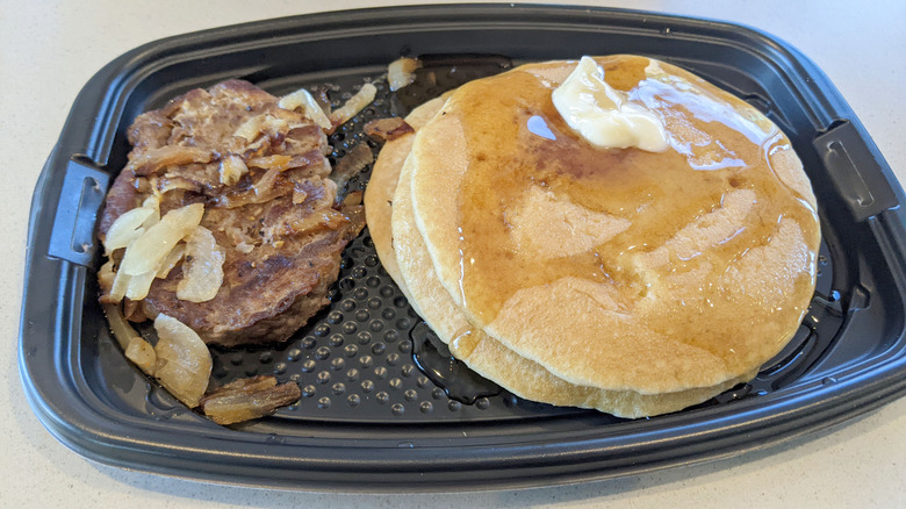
Input: longest dimension the caramelized onion slice located at <247, 399>
A: 40 millimeters
B: 28 millimeters
Output: B
Input: Width of the caramelized onion slice located at <247, 399> please. Give it in mm.
Output: 11 millimeters
Input: How wide should I open the fingers to get around the pancake located at <616, 230>?
A: 77 millimeters
B: 126 millimeters
Output: B
Input: how long is the butter pat located at <606, 112>
A: 39 millimeters
B: 26 millimeters
Output: A
Input: Distance of the butter pat located at <606, 112> relative to the pancake located at <616, 230>?
A: 190 millimeters
B: 402 millimeters
C: 42 millimeters
D: 90 millimeters
Output: C
